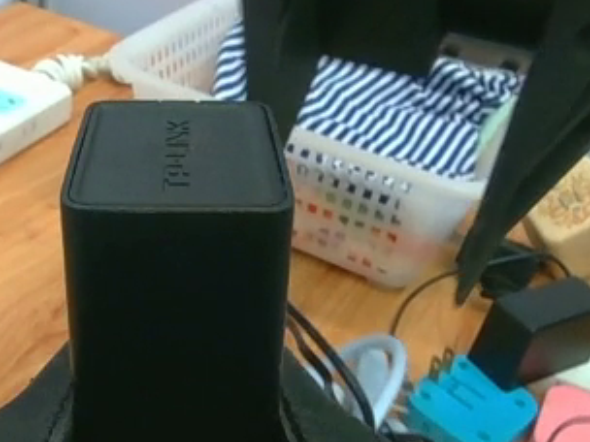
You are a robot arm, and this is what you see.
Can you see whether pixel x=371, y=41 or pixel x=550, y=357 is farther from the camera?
Farther: pixel x=550, y=357

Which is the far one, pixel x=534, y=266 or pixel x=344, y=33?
Pixel x=534, y=266 is further.

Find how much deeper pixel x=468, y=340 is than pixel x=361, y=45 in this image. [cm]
Around 25.0 cm, I think.

